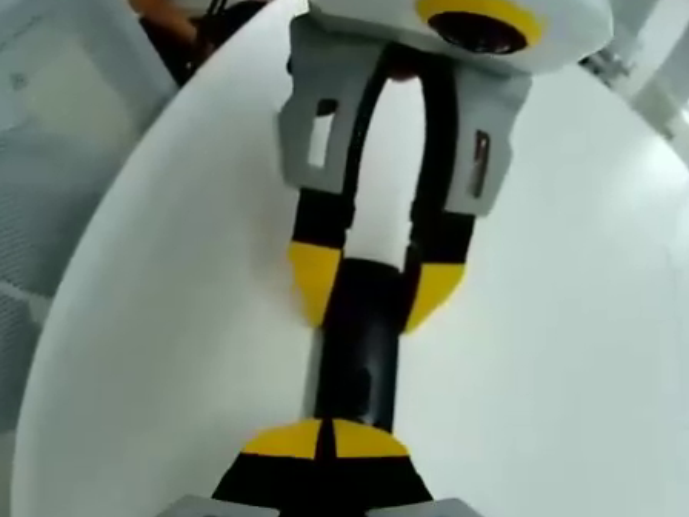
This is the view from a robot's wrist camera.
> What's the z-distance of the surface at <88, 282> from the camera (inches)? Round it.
around 6 inches
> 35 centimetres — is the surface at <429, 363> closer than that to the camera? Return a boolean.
true
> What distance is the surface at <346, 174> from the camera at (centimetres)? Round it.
around 12 centimetres
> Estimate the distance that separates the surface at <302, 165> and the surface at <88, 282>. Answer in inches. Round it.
around 6 inches
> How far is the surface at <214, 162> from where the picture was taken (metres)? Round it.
around 0.19 metres
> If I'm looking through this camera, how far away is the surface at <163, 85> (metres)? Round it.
around 0.21 metres
